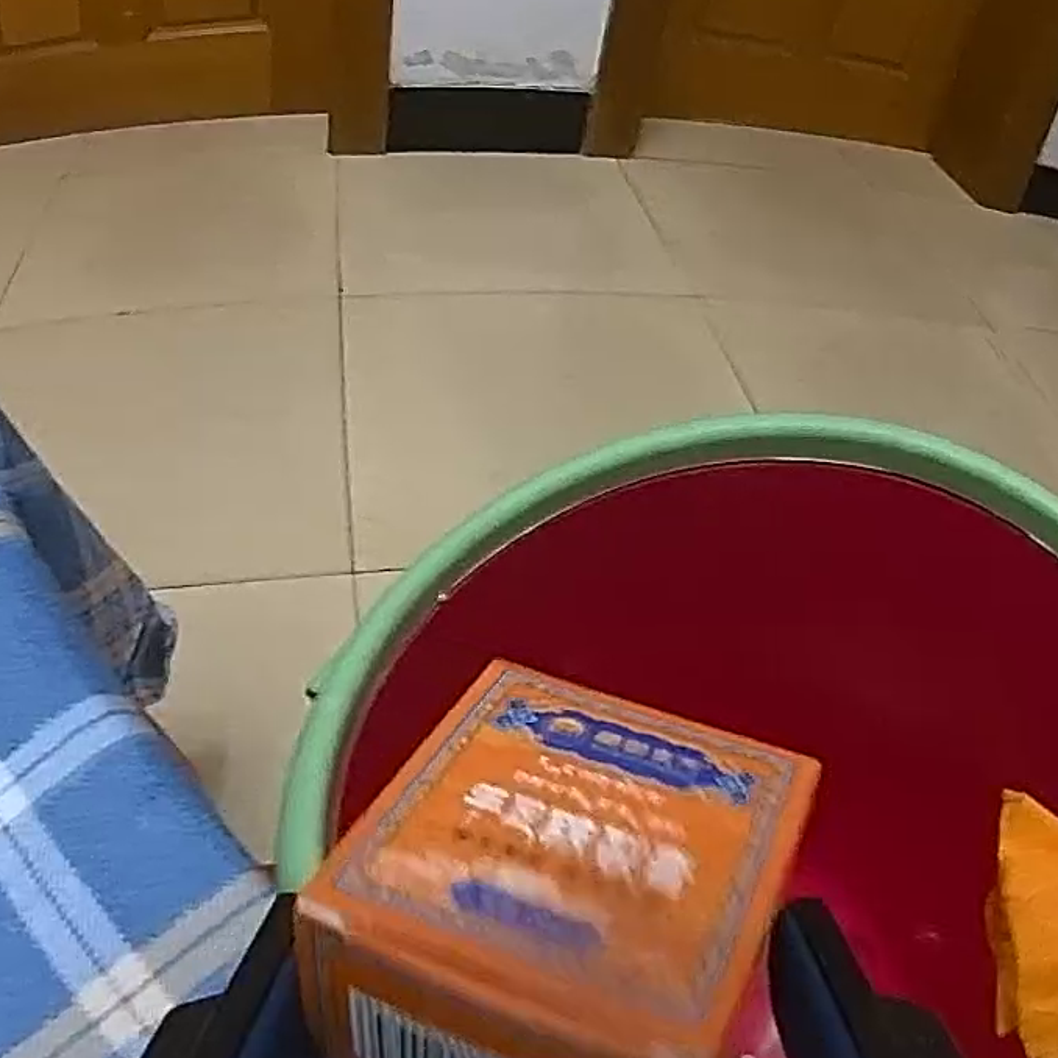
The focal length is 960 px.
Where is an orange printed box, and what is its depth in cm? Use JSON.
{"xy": [528, 943], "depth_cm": 8.8}
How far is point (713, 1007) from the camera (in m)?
0.086
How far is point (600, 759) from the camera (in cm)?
10.5
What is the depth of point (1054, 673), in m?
0.269
